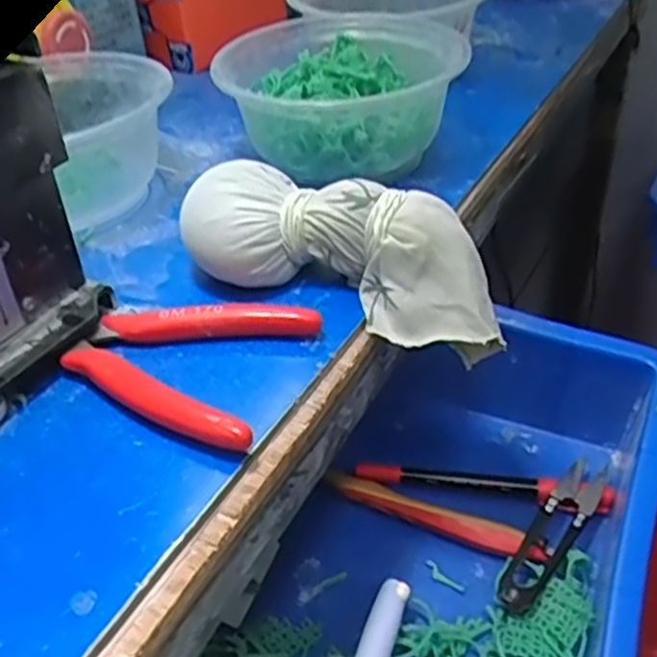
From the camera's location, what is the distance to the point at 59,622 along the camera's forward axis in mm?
217

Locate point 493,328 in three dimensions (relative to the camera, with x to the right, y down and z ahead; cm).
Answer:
(7.0, 0.0, 32.1)

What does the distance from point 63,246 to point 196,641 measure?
165 millimetres

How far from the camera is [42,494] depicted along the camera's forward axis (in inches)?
10.06

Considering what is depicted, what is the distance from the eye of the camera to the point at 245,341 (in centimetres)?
31.2

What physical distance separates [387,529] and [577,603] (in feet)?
0.330

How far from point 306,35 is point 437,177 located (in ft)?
0.392

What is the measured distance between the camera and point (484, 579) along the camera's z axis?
0.385 meters

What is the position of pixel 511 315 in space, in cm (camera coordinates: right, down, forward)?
(10.0, -0.7, 41.6)

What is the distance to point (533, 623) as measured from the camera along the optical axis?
14.10 inches

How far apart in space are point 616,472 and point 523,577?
9.2 cm

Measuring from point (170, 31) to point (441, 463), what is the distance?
14.58 inches

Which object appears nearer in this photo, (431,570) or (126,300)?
(126,300)

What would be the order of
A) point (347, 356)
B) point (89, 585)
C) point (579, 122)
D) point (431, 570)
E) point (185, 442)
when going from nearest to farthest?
point (89, 585)
point (185, 442)
point (347, 356)
point (431, 570)
point (579, 122)

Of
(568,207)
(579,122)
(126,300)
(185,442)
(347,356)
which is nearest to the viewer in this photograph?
(185,442)

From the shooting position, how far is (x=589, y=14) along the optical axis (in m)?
0.620

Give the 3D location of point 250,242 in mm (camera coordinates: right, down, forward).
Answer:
(-33, -36, 320)

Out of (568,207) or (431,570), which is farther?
(568,207)

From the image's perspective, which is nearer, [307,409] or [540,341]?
[307,409]

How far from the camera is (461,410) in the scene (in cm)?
46.4

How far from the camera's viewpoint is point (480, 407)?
1.514 feet

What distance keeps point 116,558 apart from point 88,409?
73 millimetres

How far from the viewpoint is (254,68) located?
1.434 feet
